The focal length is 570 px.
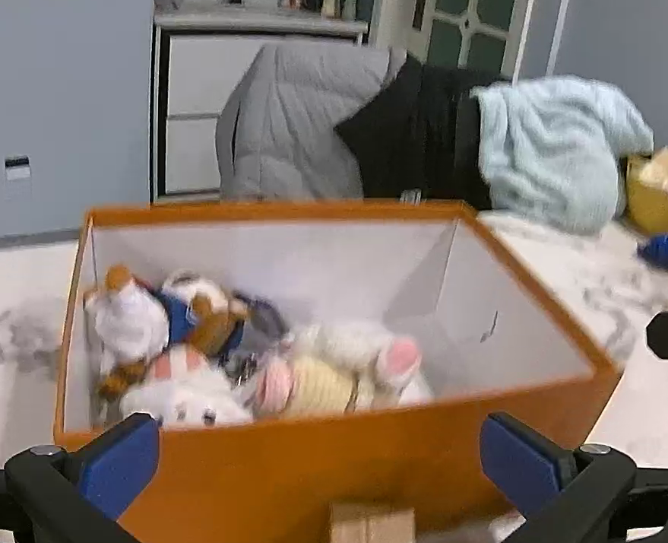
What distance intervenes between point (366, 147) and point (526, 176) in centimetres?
30.2

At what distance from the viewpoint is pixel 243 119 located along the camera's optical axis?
1006 millimetres

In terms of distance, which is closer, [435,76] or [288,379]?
[288,379]

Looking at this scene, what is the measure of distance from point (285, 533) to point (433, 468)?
3.32 inches

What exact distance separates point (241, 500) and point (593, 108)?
781 mm

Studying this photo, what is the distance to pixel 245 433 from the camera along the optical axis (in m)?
0.225

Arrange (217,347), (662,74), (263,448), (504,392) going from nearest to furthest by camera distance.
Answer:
1. (263,448)
2. (504,392)
3. (217,347)
4. (662,74)

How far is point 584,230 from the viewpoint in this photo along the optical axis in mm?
736

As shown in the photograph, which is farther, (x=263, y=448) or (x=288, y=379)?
(x=288, y=379)

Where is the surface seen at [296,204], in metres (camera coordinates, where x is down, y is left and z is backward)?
(-0.049, 0.028, -0.418)

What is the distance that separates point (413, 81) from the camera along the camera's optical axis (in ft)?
3.081

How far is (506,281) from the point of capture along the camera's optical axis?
40.3 cm

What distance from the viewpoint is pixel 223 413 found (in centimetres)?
29.3

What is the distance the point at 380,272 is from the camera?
47.2 cm

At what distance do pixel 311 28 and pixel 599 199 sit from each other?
1509 millimetres

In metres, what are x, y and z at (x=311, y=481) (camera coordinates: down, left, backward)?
(0.099, 0.010, -0.255)

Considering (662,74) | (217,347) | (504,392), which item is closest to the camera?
(504,392)

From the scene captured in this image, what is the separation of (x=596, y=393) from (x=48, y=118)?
1.815 metres

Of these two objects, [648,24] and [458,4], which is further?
[458,4]

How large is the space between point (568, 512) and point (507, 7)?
65.89 inches

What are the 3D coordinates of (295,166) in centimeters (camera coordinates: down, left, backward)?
(-18.7, 6.9, -100.6)

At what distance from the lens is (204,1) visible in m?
2.123

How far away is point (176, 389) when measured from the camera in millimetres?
298
